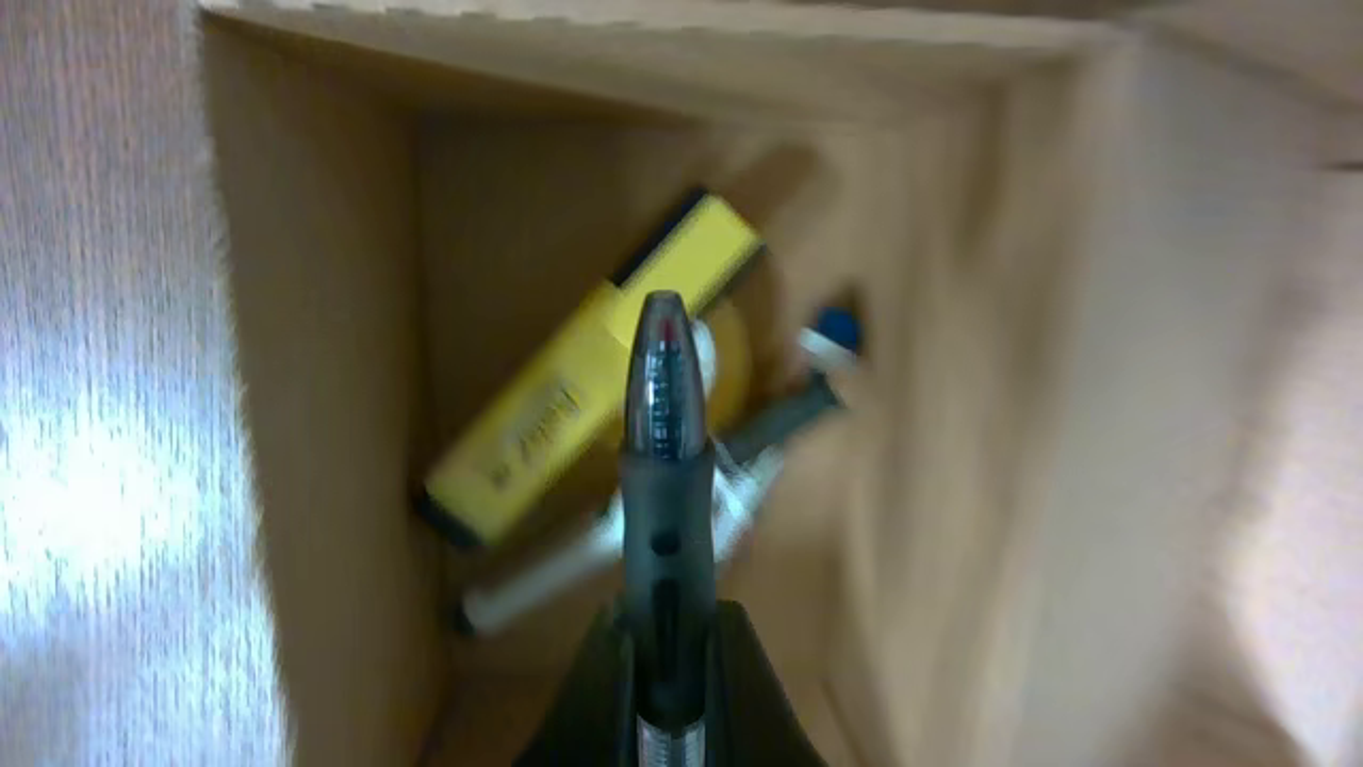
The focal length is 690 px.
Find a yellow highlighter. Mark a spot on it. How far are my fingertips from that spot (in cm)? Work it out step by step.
Where the fingertips would meet: at (673, 634), depth: about 9.5 cm
Yellow highlighter: at (527, 437), depth: about 18.6 cm
Ahead = object depth - fingertip depth = 18.6 - 9.5 = 9.1 cm
Right of the fingertips: about -4.0 cm
Down from the fingertips: about -1.9 cm
Straight-line distance = sqrt(ahead^2 + right^2 + down^2) = sqrt(9.1^2 + (-4.0)^2 + (-1.9)^2) = 10.1 cm
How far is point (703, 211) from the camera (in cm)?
17.4
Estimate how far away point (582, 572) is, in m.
0.223
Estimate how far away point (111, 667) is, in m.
0.229
